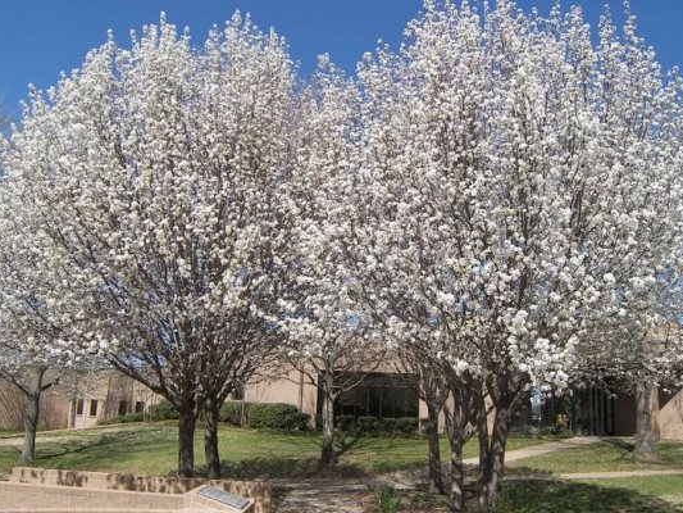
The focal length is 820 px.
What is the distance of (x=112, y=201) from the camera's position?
13774mm

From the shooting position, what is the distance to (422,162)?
12.4 m

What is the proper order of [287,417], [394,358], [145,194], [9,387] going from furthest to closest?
[9,387], [287,417], [394,358], [145,194]

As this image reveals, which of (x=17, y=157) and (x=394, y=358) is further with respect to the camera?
(x=394, y=358)

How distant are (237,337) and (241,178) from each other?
3027 millimetres

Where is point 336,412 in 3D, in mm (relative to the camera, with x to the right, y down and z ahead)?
(-243, 7383, 38843)

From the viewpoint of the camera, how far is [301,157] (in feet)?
52.0

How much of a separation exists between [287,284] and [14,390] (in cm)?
3696

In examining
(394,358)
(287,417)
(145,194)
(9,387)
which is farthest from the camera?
(9,387)

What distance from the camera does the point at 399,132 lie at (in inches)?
537

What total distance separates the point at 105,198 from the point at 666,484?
13.7 meters

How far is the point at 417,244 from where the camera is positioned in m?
12.0

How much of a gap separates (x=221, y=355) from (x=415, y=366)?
4536 millimetres

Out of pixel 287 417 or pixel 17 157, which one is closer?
pixel 17 157

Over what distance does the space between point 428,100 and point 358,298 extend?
3427 millimetres

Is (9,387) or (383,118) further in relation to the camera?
(9,387)

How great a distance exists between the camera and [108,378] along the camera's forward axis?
46448mm

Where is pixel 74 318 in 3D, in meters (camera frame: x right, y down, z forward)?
(-4.78, 1.11, 14.66)

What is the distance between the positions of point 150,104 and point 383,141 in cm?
453

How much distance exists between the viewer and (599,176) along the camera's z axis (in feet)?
40.7

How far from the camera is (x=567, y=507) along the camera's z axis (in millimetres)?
16189

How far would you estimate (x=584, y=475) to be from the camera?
21.5 metres

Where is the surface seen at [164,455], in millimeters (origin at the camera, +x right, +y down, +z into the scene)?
(-5829, 6568, 26977)
